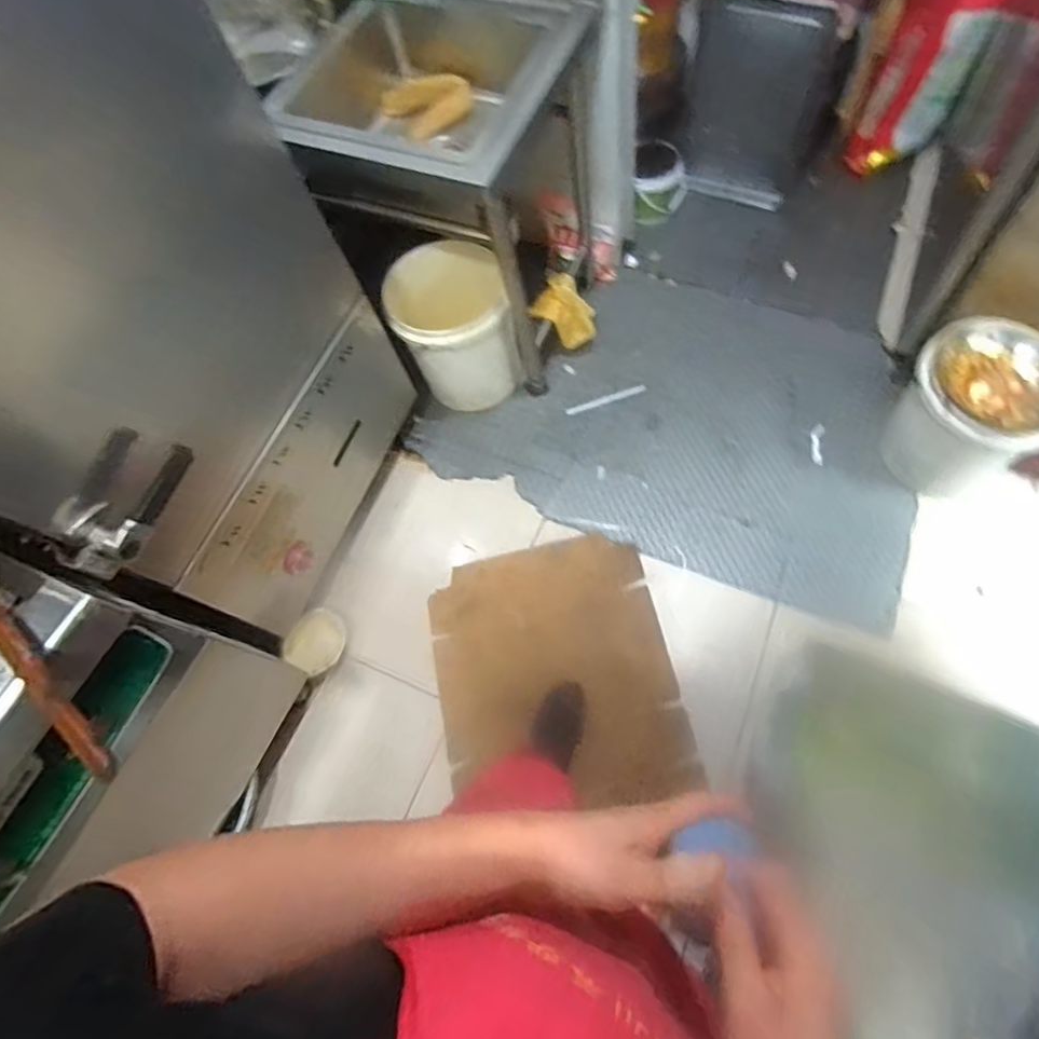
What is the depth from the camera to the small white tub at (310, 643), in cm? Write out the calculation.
Edge pixels: (337, 613), (298, 670)
Real span across the view ~ 15.9 cm
Span in the image = sqrt((337 - 298)**2 + (670 - 613)**2) = 69 px
Focal length ~ 630 px
Distance = focal length * real span / span in the image = 630 * 15.9 / 69 = 145.2 cm
